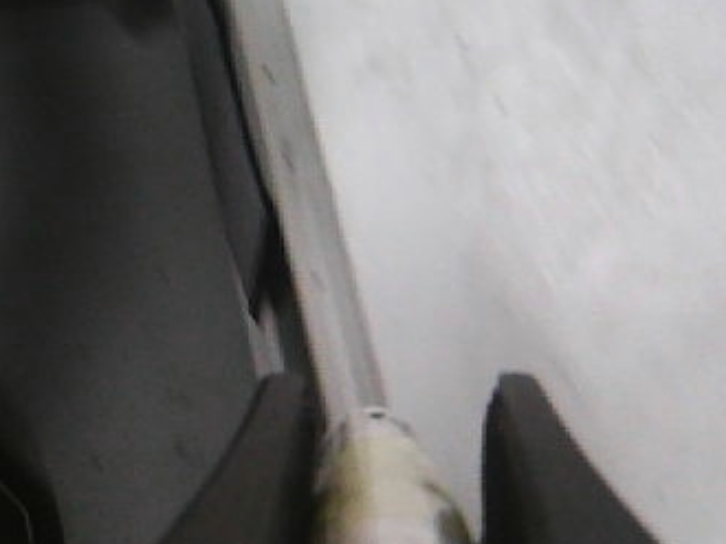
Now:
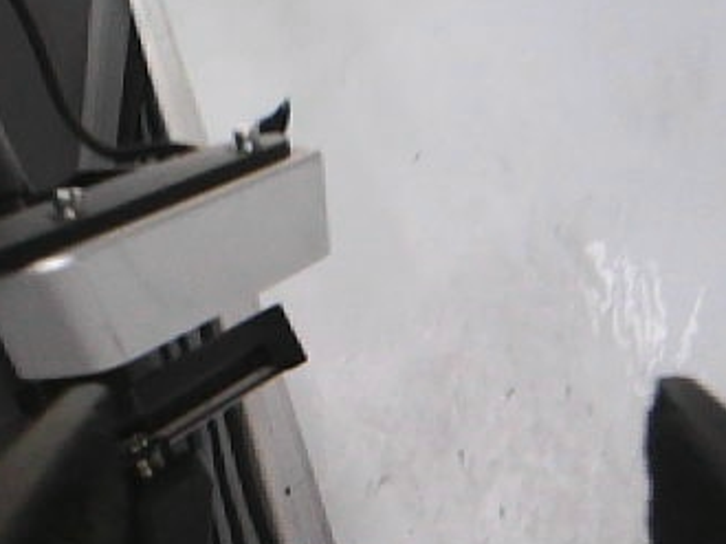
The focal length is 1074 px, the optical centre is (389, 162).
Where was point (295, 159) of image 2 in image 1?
moved
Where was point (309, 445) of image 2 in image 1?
[294, 25]
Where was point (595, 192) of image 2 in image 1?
out of view
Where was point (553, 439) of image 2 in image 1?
[565, 22]
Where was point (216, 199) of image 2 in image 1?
moved
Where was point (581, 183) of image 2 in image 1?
out of view
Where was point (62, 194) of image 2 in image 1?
moved
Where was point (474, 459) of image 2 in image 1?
[472, 43]
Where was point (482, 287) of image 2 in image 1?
out of view
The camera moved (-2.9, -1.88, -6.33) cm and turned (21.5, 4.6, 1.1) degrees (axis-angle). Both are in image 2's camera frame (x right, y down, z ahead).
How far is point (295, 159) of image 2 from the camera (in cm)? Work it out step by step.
In image 1: it moved, so can't triangulate
Estimated depth ≈ 20.9 cm
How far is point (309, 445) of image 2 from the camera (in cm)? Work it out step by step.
In image 1: (294, 25)
Lens distortion: small
Without the rotation = (294, 25) rotated by (-21.5, -4.6, -1.1) degrees = (203, 438)
Parallax in x = 203 - 309 = -106 px
Pixels from centre = 203 - 389 = -186 px
Depth = (focal length * move right - pixels from centre * move ahead) / parallax = (1074 * (-2.9) - (-186) * (-6.33)) / (-106) = (-3114.6 - 1177.38) / (-106) = -4291.98 / (-106) = 40.5 cm
